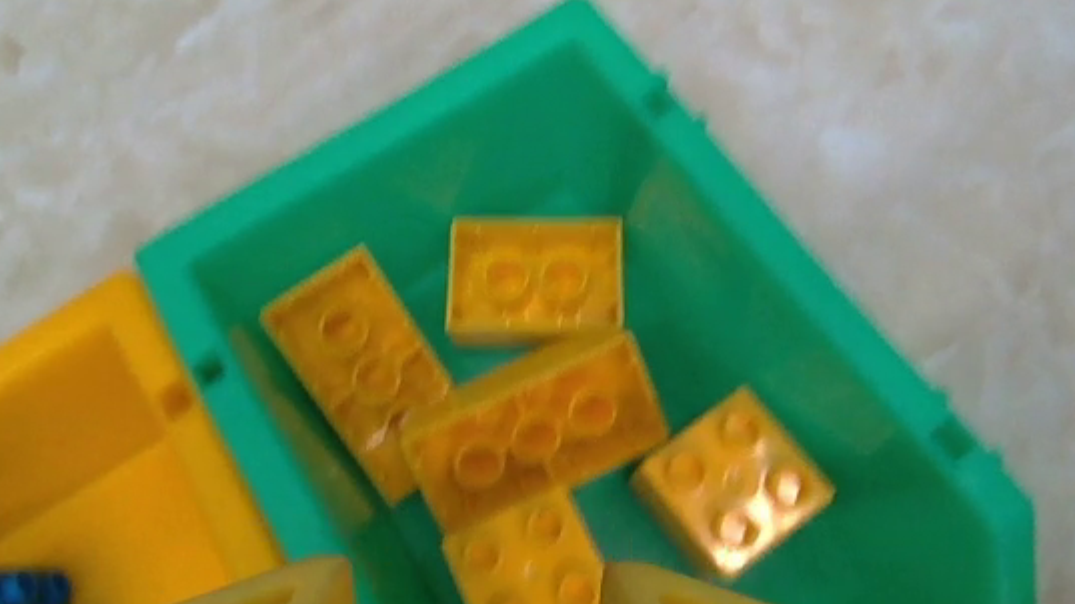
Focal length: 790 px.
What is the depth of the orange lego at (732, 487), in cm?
17.0
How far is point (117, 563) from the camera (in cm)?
22.8
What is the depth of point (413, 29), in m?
0.277
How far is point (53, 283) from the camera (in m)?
0.263
